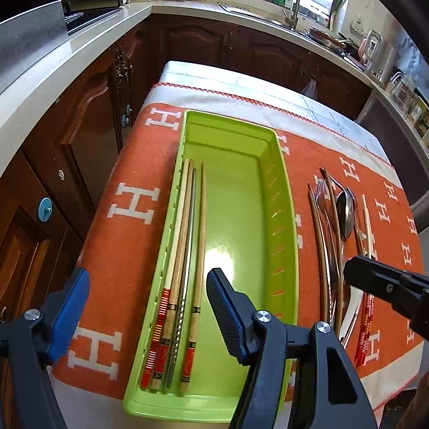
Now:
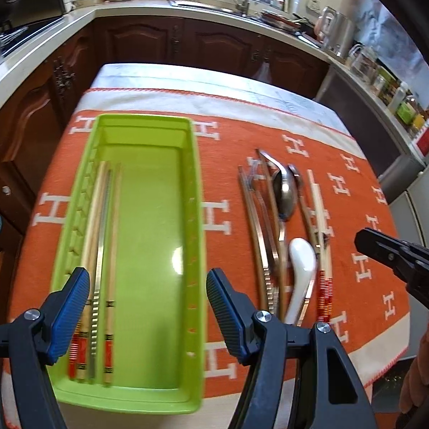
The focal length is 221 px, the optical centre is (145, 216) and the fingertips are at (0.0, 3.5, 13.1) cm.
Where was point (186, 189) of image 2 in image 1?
[268, 199]
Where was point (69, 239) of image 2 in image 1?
[167, 237]
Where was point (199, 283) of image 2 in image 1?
[285, 294]
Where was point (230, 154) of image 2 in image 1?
[300, 170]
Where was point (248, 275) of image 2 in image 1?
[315, 288]
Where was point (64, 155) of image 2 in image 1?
[142, 146]
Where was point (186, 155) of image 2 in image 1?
[267, 166]
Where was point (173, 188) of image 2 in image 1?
[254, 196]
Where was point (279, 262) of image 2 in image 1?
[339, 279]
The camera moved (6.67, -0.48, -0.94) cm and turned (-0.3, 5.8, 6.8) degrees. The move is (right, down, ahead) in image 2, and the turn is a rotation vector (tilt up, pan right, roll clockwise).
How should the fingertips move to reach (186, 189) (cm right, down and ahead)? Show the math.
Match in image 1: (268, 199)
Lens distortion: too large to triangulate
Estimated depth: about 24.0 cm
Right of the camera = (x - centre x) * depth / focal length = (186 - 145) * 24.0 / 221 = 4.5 cm
Down from the camera = (y - centre y) * depth / focal length = (189 - 216) * 24.0 / 221 = -2.9 cm
Offset = (right, down, depth) - fingertips = (4.5, -2.9, 24.0) - (0.0, 3.5, 13.1) = (4.5, -6.4, 10.9) cm
Between the fingers? no
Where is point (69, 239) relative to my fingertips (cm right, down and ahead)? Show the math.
Match in image 1: (167, 237)
Lens distortion: small
Corrected for the turn = (167, 237) rotated by (0.3, -5.8, -6.8) degrees = (147, 234)
Disparity in x = 147 - 69 = 78 px
Pixels from centre = 147 - 145 = 2 px
Depth = (focal length * move right - pixels from centre * move ahead) / disparity = (221 * 6.67 - 2 * (-0.94)) / 78 = (1474.07 - (-1.88)) / 78 = 1475.95 / 78 = 18.9 cm
Right of the camera: about -6.7 cm
Down from the camera: about 2.0 cm
Offset = (right, down, depth) - fingertips = (-6.7, 2.0, 18.9) - (0.0, 3.5, 13.1) = (-6.7, -1.5, 5.8) cm
Between the fingers? no
